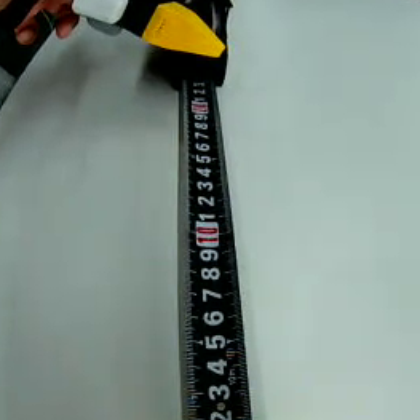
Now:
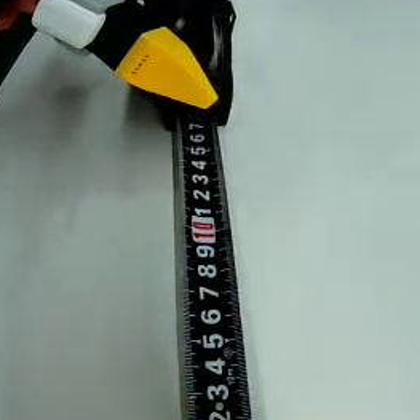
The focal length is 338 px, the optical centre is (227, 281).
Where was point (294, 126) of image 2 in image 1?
[275, 91]
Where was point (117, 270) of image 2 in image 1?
[126, 188]
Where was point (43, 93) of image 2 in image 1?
[65, 73]
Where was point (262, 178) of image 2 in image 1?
[247, 124]
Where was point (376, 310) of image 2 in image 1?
[344, 216]
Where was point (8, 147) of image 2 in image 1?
[34, 112]
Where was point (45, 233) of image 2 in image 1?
[65, 168]
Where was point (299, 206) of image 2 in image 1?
[277, 142]
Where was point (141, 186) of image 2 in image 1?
[148, 131]
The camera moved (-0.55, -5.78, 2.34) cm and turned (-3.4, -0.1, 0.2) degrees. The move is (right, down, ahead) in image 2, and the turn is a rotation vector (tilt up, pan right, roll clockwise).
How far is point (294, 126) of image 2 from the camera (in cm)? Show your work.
In image 1: (275, 91)
Lens distortion: too large to triangulate
Depth ~ 17.9 cm
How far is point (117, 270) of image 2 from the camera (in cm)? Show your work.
In image 1: (126, 188)
Lens distortion: too large to triangulate
Depth ~ 15.3 cm
